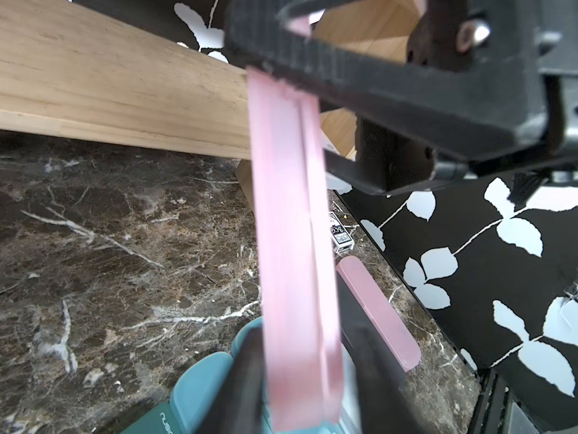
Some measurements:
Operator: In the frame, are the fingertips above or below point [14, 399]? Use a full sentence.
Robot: The fingertips appear above point [14, 399] in the frame.
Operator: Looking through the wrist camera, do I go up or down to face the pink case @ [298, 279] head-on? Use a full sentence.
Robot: In the camera picture, the vertical way to aim at the pink case @ [298, 279] is up.
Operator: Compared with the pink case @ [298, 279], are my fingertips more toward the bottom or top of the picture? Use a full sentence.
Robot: The fingertips are closer to the bottom edge than the pink case @ [298, 279].
